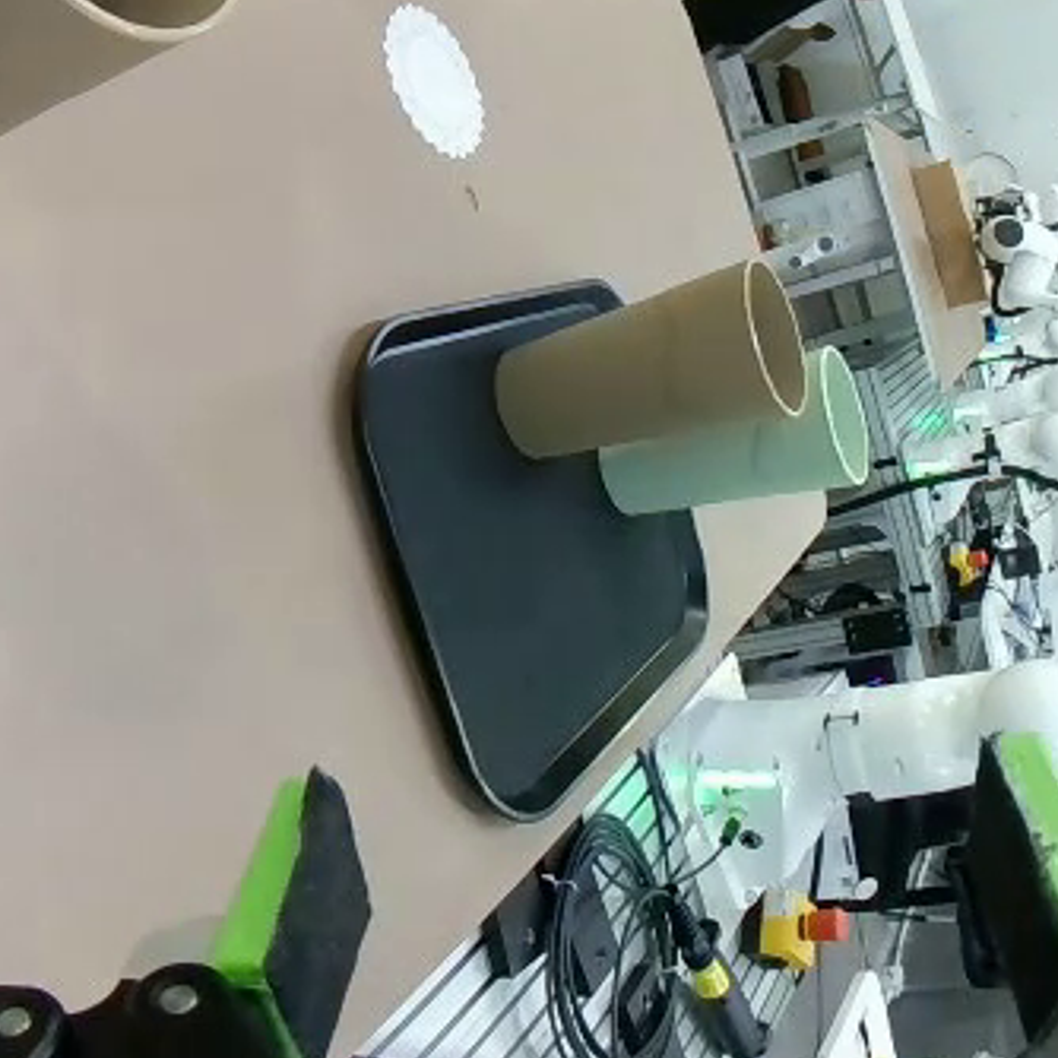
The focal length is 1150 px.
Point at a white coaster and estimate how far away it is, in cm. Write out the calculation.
Position in the image: (432, 83)
Edge pixels: (402, 8), (467, 160)
Size in pixels = sqrt((467 - 402)^2 + (160 - 8)^2) = 165 px
True size: about 10.1 cm
Depth = focal length * true size / size in pixels = 1150 * 10.1 / 165 = 70.4 cm
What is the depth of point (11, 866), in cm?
31.4
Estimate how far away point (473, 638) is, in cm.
57.0
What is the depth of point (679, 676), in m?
0.771
